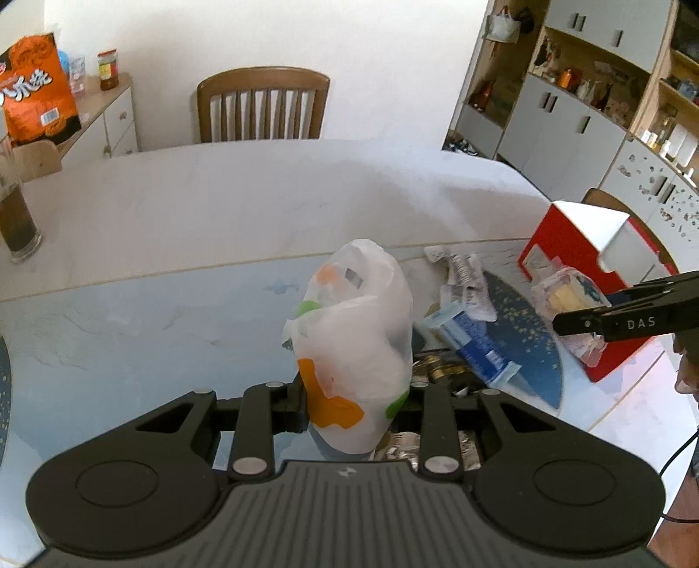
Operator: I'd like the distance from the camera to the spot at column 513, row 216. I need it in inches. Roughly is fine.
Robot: 20
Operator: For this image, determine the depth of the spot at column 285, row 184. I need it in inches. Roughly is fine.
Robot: 17
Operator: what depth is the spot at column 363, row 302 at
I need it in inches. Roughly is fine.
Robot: 4
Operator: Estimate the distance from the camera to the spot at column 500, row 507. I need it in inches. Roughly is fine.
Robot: 2
